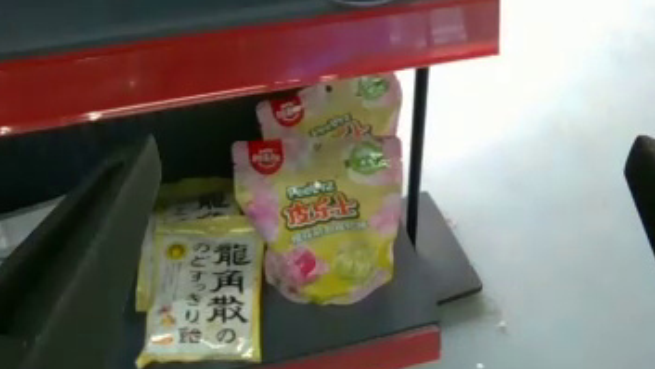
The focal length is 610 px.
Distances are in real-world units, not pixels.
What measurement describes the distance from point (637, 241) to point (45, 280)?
4.930 feet

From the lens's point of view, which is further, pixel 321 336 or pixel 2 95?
pixel 321 336

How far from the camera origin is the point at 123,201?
4.24 inches

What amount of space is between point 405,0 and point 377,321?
1.398ft

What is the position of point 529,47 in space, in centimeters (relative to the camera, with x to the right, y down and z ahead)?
(63.4, -42.7, 188.5)

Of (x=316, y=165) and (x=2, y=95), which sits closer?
(x=2, y=95)

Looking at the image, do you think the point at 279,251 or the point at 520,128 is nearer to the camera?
the point at 279,251

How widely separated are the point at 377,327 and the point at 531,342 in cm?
65.3

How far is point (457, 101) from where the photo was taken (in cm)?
173.7

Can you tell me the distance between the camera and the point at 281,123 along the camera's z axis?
0.646 meters

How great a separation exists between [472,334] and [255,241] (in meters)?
0.658

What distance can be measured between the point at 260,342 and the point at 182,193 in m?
0.240

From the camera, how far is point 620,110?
1700 millimetres

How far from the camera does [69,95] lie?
349 millimetres

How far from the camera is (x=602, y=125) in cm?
165.9

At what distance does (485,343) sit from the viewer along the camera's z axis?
4.010ft

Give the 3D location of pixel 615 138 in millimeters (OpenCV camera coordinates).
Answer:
(777, -124, 1624)

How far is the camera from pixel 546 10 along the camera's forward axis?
2.006 metres

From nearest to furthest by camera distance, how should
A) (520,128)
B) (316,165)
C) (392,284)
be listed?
(316,165) < (392,284) < (520,128)

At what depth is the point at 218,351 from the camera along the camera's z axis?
66.6 centimetres

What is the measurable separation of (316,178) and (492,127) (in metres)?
1.147

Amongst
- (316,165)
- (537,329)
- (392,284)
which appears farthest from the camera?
(537,329)

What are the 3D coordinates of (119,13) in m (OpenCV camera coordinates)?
(-0.123, -0.101, 0.366)
